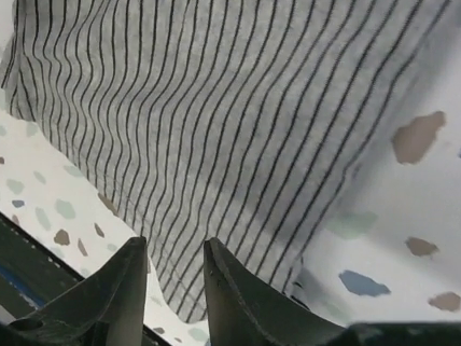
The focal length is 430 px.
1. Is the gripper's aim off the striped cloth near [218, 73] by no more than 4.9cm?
Yes.
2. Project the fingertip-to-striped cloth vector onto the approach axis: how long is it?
6.0cm.
